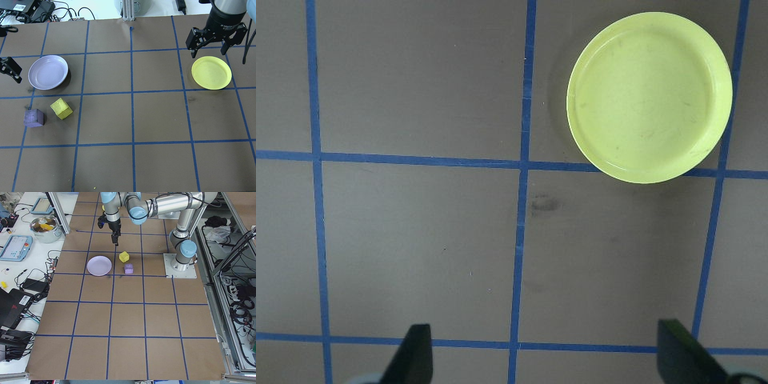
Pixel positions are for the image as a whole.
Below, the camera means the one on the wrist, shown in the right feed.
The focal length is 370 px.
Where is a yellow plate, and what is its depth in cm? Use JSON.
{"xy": [650, 96], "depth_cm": 42.9}
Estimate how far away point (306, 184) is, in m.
0.444
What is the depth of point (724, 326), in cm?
49.1
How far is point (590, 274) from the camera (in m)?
0.473
